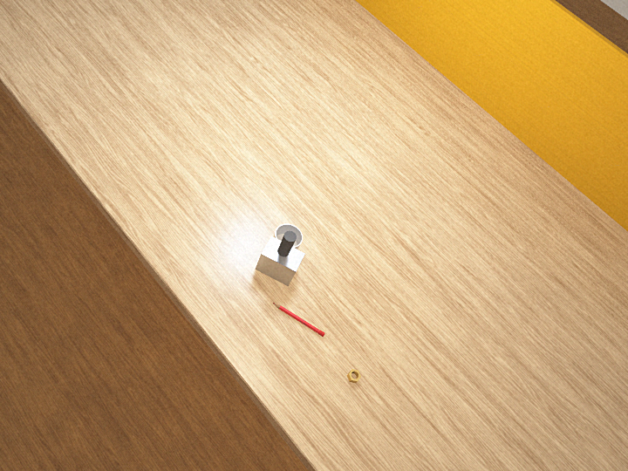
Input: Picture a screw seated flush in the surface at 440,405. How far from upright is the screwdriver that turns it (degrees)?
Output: 0°
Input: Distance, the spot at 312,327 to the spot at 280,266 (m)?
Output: 0.119 m
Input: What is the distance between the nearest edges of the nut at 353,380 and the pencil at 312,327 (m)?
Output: 0.072 m
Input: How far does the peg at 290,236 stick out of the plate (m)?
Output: 0.049 m
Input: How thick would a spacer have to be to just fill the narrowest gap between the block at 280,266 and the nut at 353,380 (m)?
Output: 0.182 m
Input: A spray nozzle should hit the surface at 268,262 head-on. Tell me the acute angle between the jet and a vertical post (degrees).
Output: 89°
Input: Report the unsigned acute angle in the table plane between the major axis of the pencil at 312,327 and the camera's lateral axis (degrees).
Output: 27°
